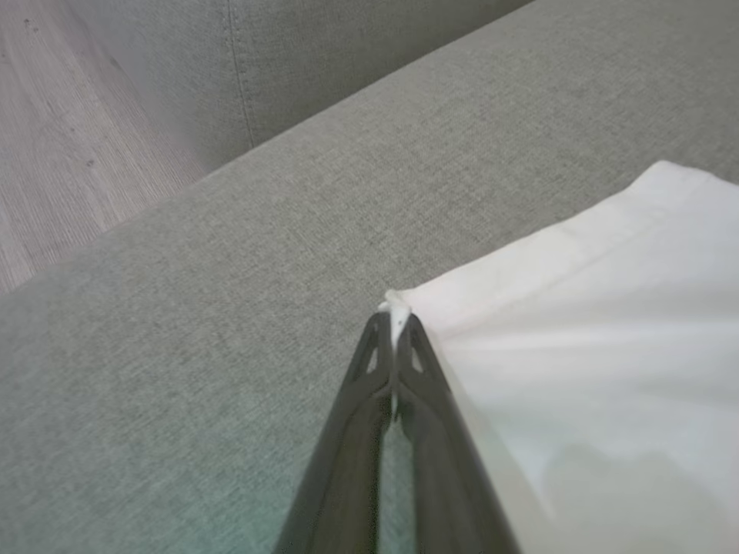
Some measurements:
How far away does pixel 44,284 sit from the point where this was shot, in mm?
Depth: 134mm.

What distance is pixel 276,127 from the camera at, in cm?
Around 29.0cm.

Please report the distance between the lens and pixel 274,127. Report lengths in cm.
Pixel 274,127 sits about 29.0cm away.

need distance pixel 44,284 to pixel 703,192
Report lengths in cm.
Close to 23.7cm.

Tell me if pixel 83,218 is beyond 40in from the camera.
No.

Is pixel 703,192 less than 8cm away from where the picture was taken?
No.

